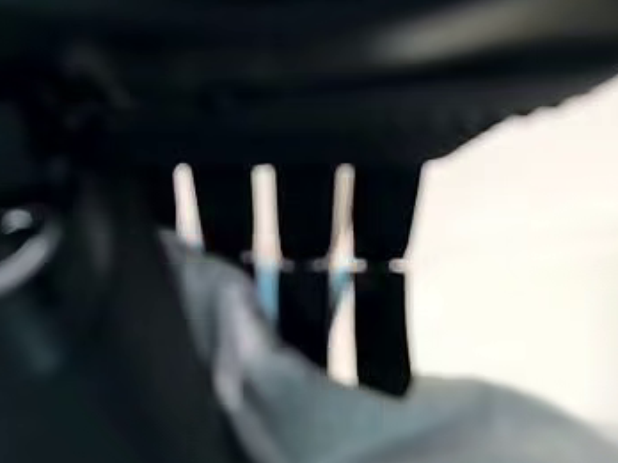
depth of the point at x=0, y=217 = 5.4 centimetres
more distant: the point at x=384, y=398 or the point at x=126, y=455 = The point at x=384, y=398
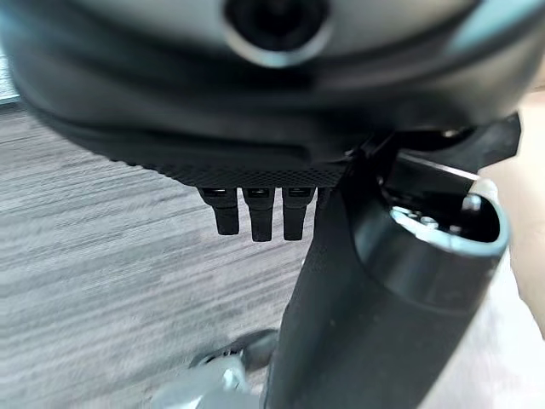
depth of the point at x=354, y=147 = 6.1 centimetres
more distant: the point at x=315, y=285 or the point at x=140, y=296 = The point at x=140, y=296
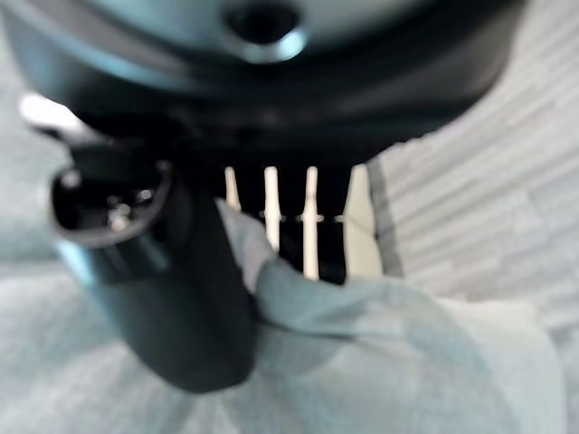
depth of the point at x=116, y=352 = 7.8 centimetres
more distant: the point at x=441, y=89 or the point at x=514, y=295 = The point at x=514, y=295
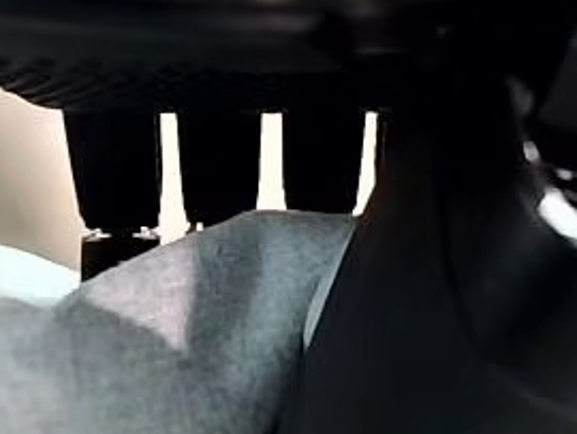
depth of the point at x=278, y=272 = 8.5 centimetres
